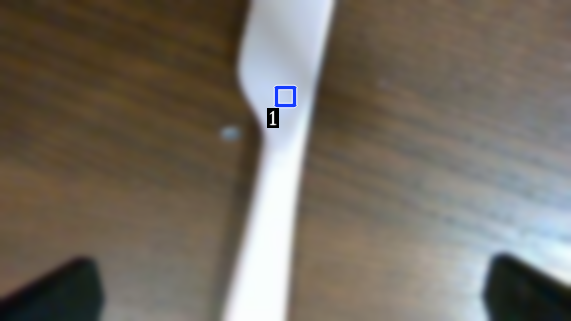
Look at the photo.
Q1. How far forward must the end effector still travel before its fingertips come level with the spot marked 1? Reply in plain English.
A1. Approx. 3.8 centimeters.

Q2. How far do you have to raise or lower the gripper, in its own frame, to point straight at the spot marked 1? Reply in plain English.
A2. It's 3.1 centimeters up.

